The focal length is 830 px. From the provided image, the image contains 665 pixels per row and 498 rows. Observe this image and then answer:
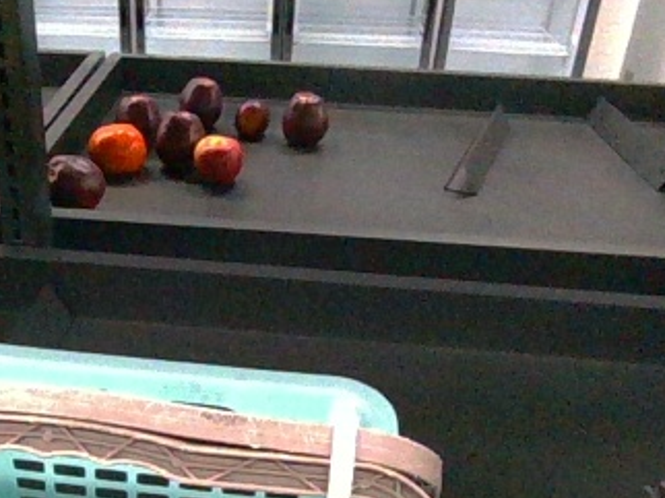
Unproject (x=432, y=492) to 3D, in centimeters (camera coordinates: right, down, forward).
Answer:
(3.4, 8.3, 28.0)

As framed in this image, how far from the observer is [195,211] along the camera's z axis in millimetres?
1186

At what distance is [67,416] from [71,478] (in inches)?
10.42

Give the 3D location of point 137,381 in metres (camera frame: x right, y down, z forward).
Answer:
(-0.120, 0.081, 0.492)

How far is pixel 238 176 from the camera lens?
1.327 metres

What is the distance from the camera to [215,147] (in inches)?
50.16

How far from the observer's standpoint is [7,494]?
1.685 ft

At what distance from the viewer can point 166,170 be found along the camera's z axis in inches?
52.60

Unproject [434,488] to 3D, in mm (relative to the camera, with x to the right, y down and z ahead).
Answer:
(34, 81, 280)

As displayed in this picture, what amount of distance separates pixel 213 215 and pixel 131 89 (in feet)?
1.898

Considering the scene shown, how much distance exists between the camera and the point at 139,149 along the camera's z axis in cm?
130.2

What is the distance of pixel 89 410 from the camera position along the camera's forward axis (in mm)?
277

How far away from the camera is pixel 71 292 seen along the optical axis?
0.877 meters

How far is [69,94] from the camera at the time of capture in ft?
4.632
